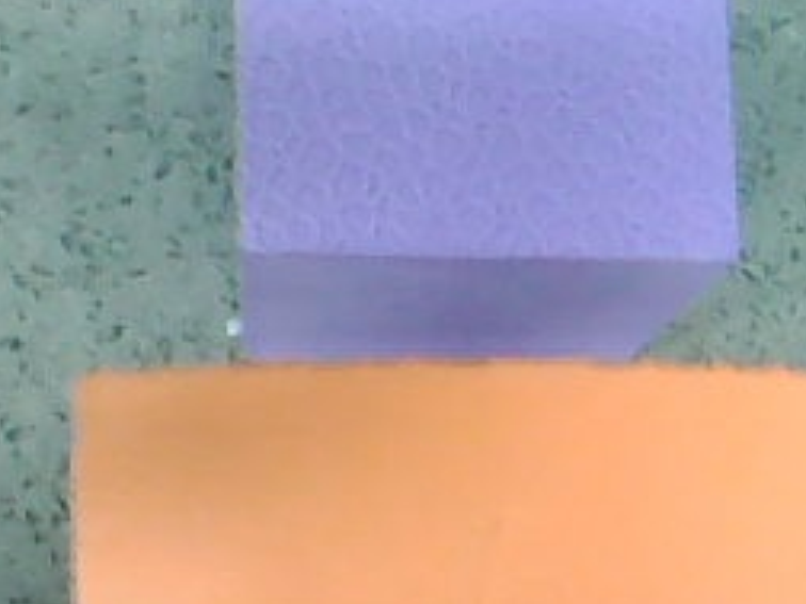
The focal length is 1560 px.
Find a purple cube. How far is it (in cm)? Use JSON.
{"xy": [490, 110], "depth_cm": 18.8}
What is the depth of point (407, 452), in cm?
9.4
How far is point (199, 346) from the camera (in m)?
0.24
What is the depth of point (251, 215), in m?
0.18
